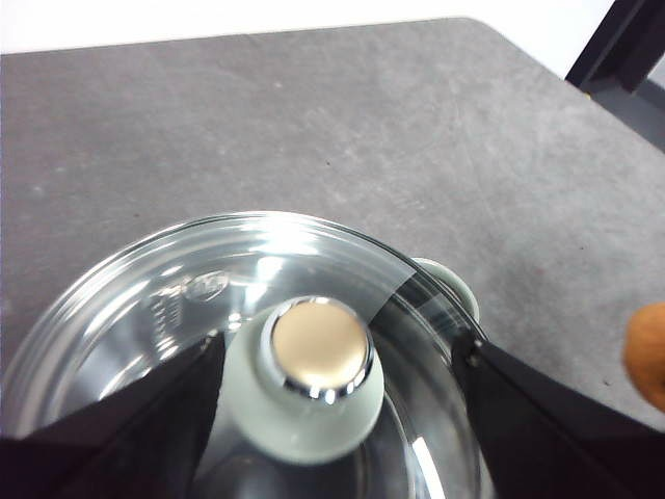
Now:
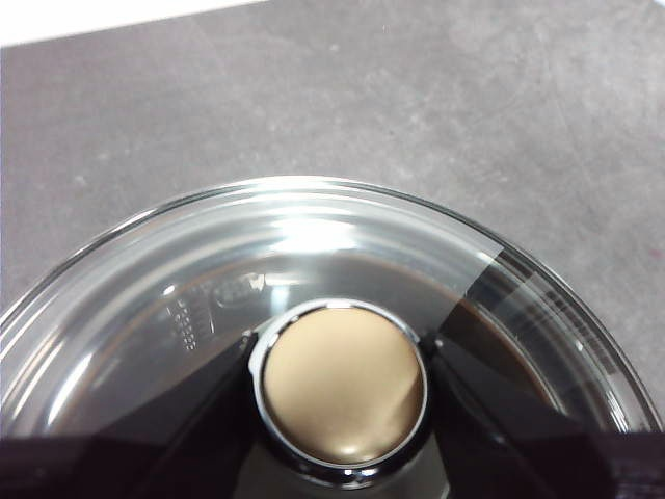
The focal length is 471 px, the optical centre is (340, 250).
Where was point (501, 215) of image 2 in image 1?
[419, 237]
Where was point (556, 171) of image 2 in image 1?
[463, 202]
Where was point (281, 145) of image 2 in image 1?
[230, 168]
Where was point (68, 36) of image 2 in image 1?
[22, 54]
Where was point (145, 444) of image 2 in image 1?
on the gripper
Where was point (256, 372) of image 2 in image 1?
moved
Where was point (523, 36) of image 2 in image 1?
[439, 88]
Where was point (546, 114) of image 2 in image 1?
[456, 155]
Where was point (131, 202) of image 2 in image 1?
[89, 212]
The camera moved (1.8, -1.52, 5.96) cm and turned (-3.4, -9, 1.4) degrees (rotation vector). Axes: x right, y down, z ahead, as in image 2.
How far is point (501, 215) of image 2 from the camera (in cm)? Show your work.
Match in image 1: (419, 237)
Lens distortion: small
With the camera's turn undone = (419, 237) rotated by (3.4, 9, -1.4) degrees = (498, 205)
Parallax in y = 205 − 215 = -10 px
Pixels from centre = 205 − 250 = -45 px
Depth = (focal length × move down − pixels from centre × move ahead) ÷ parallax = (471 × (-1.52) − (-45) × 5.96) ÷ (-10) = (-715.92 − (-268.2)) ÷ (-10) = -447.72 ÷ (-10) = 44.8 cm
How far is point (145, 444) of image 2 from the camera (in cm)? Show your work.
Match in image 1: it moves with the camera, so can't triangulate
Estimated depth ≈ 7.2 cm
